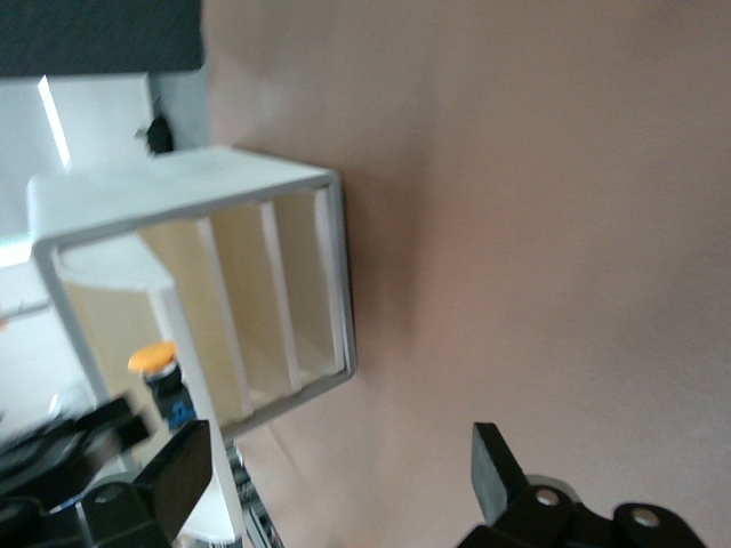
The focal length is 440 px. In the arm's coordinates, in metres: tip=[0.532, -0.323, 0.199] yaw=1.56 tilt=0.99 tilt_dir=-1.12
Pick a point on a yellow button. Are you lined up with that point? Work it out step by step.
Yellow button: pixel (163, 356)
Going straight down, the gripper lands at: (616, 285)
Offset right in the picture ~ -0.198 m
Offset up in the picture ~ -0.063 m
Picture right, in the arm's axes = (cos(yaw), sin(yaw)) = (cos(1.56), sin(1.56)) = (0.011, 1.000)
Picture up, in the arm's axes = (-sin(yaw), cos(yaw)) = (-1.000, 0.011)
Move = offset right * picture right + offset up * picture up = -0.198 * (0.011, 1.000) + (-0.063) * (-1.000, 0.011) = (0.061, -0.199) m
New position = tip + move = (0.532, -0.323) + (0.061, -0.199) = (0.593, -0.522) m
Distance to move = sqrt(0.061**2 + (-0.199)**2) = 0.208 m
Lined up (within 0.02 m)? 0.208 >= 0.02, so no
